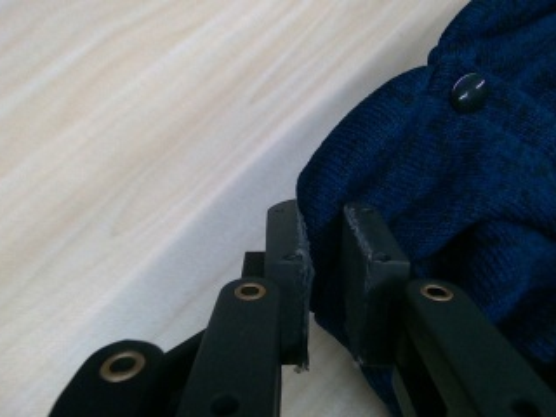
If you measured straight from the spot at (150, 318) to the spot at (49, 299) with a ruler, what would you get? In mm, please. 47 mm
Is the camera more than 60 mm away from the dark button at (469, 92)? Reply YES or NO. YES
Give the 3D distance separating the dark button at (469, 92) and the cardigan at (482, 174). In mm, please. 26 mm
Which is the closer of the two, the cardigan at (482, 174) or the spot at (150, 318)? The cardigan at (482, 174)
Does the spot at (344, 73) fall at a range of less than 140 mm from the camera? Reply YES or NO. NO
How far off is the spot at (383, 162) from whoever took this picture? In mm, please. 103 mm
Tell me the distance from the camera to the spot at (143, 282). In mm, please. 175 mm
